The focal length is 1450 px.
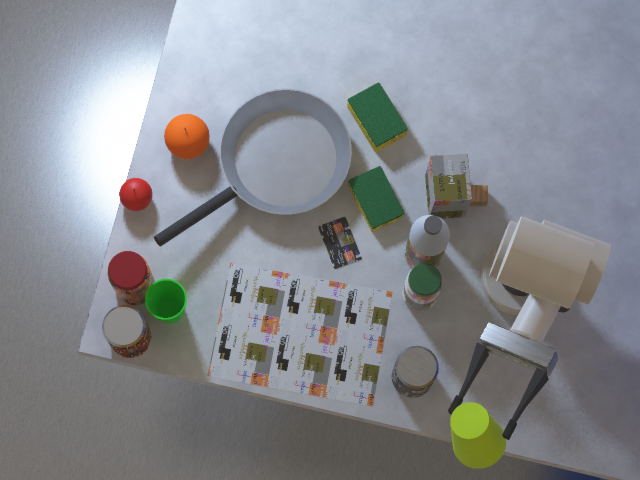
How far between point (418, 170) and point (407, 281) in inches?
10.17

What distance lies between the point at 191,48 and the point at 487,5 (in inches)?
22.27

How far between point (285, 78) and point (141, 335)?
22.56 inches

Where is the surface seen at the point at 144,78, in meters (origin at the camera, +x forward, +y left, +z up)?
(3.534, 0.427, 0.393)

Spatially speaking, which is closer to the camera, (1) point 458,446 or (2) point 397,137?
(1) point 458,446

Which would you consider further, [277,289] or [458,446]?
[277,289]

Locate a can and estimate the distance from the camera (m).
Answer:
(126, 331), 2.475 m

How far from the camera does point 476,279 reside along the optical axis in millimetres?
2619

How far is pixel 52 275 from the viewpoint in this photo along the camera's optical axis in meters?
3.407

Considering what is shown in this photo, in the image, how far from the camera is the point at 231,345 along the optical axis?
8.474 ft

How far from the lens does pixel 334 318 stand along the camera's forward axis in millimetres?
2598

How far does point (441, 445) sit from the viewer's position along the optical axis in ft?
10.888

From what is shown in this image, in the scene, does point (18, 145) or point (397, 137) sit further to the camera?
point (18, 145)

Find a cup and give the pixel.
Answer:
[166, 300]

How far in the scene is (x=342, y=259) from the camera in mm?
2625

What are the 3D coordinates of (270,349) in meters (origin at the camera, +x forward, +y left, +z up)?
(2.582, 0.088, -0.195)

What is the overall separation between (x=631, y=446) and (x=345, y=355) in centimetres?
52.6

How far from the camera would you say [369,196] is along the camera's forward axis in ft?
8.616

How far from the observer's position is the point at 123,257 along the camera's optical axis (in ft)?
8.158
